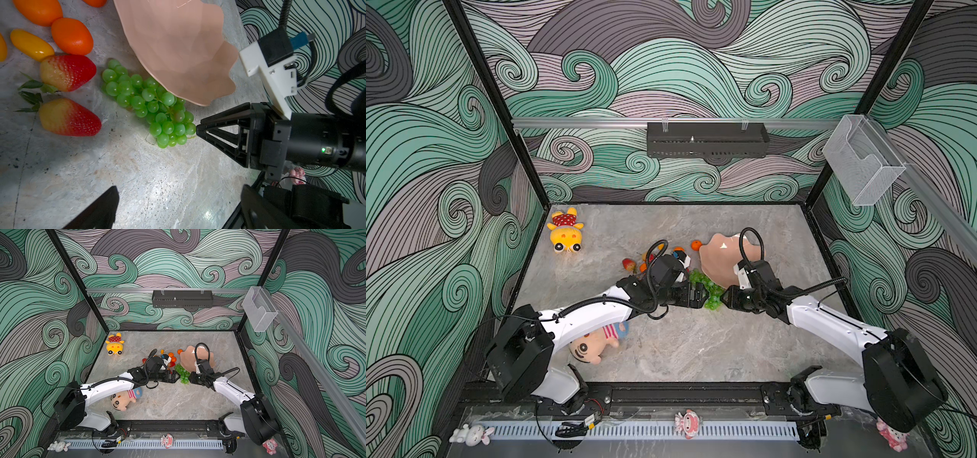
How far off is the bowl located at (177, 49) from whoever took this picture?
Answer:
279 millimeters.
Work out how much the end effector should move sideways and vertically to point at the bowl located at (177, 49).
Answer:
Left 4 millimeters / up 84 millimeters.
